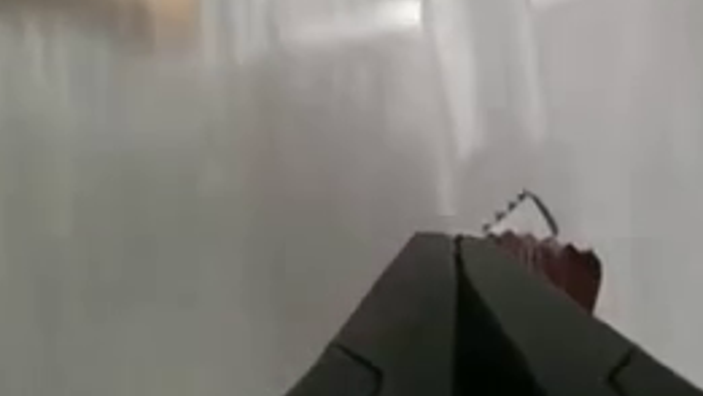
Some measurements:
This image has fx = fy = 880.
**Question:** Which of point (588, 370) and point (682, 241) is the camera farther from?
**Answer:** Point (682, 241) is more distant.

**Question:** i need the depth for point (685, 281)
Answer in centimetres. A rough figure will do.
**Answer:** Maybe 19cm.

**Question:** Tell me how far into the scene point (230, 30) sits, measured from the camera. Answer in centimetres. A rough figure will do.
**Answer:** The depth is 18cm.

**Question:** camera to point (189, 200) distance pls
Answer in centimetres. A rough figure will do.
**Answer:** Roughly 18cm from the viewpoint.

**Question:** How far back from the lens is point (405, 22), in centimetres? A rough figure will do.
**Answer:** Looks like 18cm.

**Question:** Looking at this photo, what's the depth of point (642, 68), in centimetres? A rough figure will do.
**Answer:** The camera is 19cm from point (642, 68).

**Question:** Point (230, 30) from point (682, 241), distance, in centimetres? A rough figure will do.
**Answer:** ~11cm

